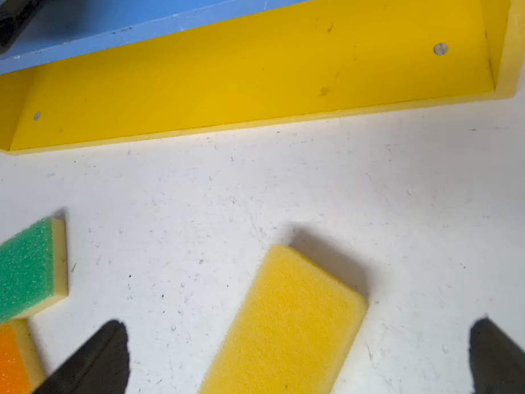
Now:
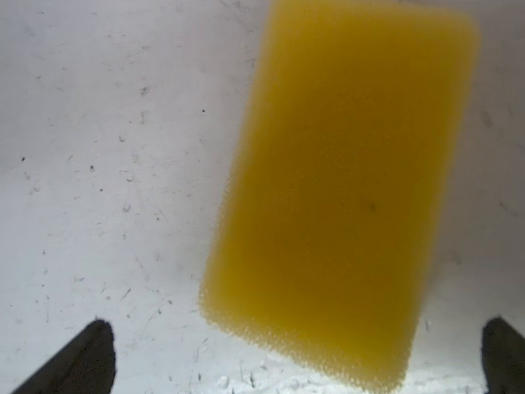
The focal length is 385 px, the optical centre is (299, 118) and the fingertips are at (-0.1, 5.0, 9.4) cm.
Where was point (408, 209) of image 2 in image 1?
out of view
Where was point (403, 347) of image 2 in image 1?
out of view
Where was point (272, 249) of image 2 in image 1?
[233, 390]
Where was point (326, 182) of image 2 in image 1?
[267, 363]
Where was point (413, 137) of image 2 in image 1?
[315, 356]
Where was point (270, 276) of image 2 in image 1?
out of view
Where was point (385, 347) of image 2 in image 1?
out of view
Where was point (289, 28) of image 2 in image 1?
[270, 269]
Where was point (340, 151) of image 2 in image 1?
[278, 348]
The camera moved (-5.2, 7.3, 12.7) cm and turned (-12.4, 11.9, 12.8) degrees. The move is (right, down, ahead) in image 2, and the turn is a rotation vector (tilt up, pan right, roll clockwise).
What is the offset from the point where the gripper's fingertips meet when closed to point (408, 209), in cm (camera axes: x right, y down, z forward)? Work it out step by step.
In image 1: out of view, so can't triangulate
Depth by eye ≈ 11.7 cm
Right of the camera ≈ 3.3 cm
Down from the camera ≈ 2.6 cm
Offset = (right, down, depth) - fingertips = (3.3, 2.6, 11.7) - (-0.1, 5.0, 9.4) = (3.4, -2.4, 2.3) cm
Between the fingers? no
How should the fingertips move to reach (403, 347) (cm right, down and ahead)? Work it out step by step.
In image 1: out of view, so can't triangulate
Depth by eye ≈ 11.5 cm
Right of the camera ≈ 3.1 cm
Down from the camera ≈ 6.4 cm
Offset = (right, down, depth) - fingertips = (3.1, 6.4, 11.5) - (-0.1, 5.0, 9.4) = (3.2, 1.4, 2.1) cm
Between the fingers? no
